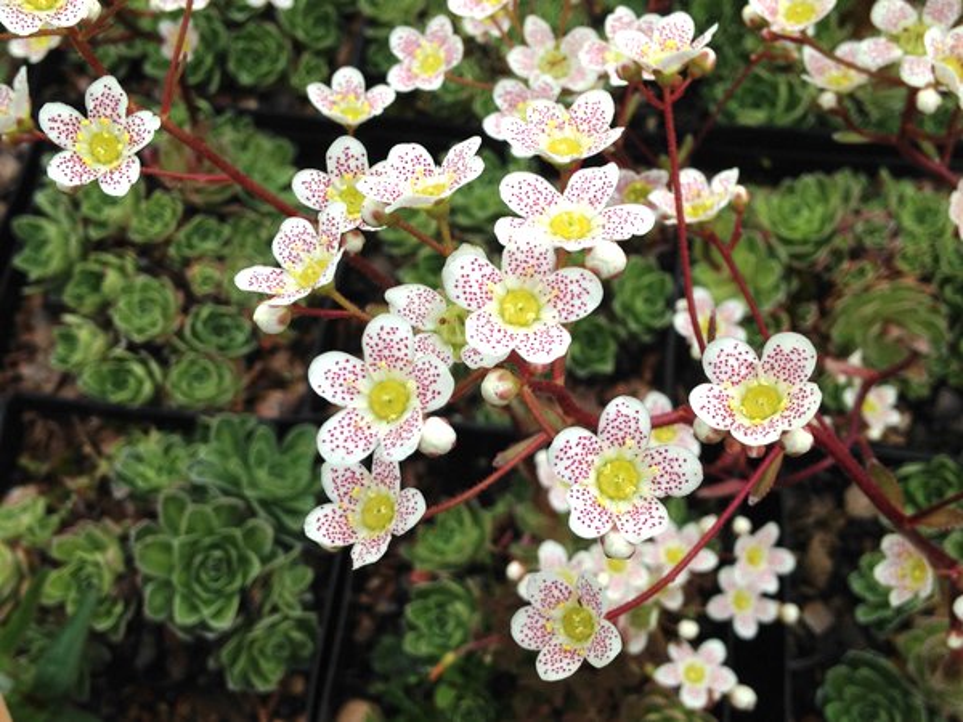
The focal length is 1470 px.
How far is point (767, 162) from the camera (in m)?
0.28
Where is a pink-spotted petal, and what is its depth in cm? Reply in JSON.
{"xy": [673, 470], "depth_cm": 16.0}
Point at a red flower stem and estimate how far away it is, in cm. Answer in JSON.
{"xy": [679, 215], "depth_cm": 16.8}
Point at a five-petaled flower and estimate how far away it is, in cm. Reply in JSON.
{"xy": [519, 300], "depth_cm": 15.8}
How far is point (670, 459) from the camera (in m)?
0.16
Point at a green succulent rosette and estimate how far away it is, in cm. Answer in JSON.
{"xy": [199, 560], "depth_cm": 22.0}
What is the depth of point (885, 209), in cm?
26.6
